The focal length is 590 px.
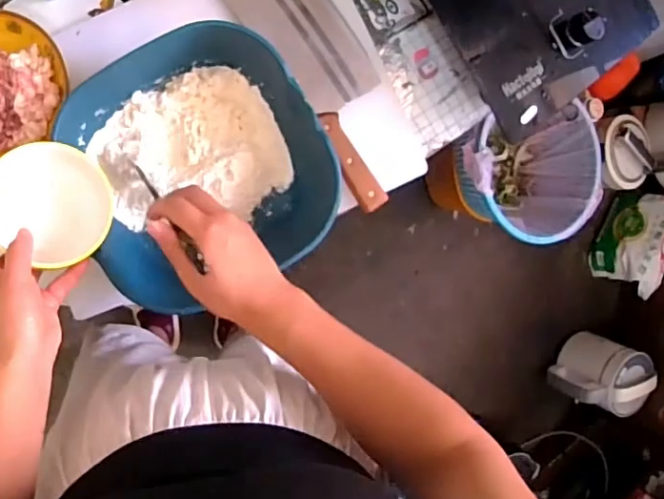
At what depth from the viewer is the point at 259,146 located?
24.89 inches

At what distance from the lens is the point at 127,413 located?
423 millimetres

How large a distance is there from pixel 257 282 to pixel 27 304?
178mm

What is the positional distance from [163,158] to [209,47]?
12.7cm

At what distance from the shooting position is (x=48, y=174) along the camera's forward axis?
447mm

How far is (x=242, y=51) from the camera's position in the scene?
0.571 m

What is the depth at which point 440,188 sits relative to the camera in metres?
1.331

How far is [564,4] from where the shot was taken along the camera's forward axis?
2.156ft

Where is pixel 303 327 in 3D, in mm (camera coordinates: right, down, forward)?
(-20, 57, 438)

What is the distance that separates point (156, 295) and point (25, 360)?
0.663ft

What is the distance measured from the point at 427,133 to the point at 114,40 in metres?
0.382

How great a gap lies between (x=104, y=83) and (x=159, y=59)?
64mm

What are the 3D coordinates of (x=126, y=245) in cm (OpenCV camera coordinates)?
(-21.0, -0.3, 58.0)

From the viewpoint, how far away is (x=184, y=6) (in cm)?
61.7

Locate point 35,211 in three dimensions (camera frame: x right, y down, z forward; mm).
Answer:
(-244, -29, 442)

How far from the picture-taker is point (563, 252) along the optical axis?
4.874 ft

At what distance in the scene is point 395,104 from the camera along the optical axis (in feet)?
2.242
